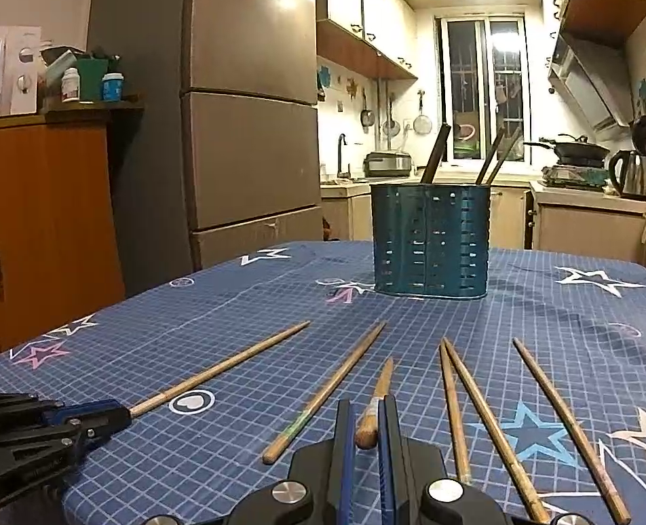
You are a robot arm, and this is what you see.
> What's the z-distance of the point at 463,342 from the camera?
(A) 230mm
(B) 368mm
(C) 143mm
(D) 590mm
(B) 368mm
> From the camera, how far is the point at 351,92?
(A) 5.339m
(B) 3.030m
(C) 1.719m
(B) 3.030m
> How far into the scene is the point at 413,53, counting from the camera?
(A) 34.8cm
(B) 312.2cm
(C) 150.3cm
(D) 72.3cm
(B) 312.2cm
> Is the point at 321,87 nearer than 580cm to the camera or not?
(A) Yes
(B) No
(A) Yes
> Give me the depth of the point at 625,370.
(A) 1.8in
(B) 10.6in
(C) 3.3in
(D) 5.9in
(B) 10.6in
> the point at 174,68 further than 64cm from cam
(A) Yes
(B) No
(A) Yes
